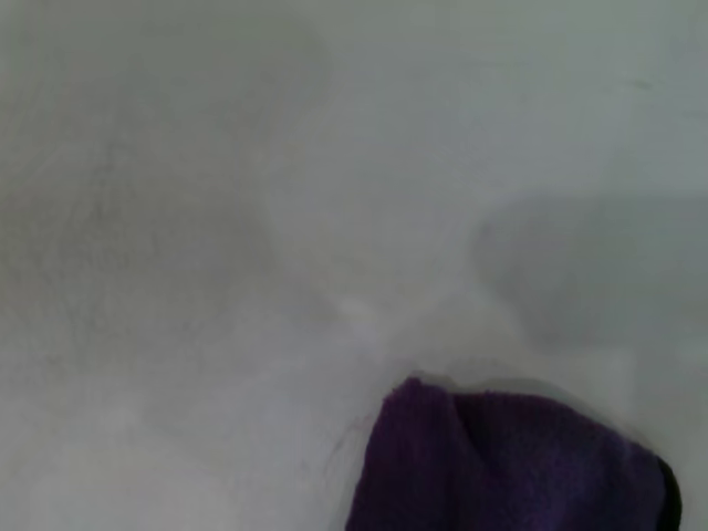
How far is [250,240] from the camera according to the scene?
0.243m

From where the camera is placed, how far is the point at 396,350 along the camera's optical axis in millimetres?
243

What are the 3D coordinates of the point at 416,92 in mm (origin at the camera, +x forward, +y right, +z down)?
(262, 21, -68)

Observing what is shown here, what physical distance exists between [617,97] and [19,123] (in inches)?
9.00

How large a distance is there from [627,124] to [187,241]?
179 mm

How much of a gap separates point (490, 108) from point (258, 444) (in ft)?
0.507

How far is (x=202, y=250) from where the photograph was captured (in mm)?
240

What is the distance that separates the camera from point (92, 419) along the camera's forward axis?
0.228 metres

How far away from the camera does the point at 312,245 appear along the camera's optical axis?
0.806 ft

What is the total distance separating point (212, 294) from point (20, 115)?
3.70 inches

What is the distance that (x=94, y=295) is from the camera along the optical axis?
0.766 feet

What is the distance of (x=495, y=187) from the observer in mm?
259

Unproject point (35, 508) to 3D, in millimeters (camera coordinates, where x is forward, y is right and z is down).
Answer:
(222, -107, 79)

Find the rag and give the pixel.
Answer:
(508,466)

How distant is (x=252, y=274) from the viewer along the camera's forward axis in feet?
0.789
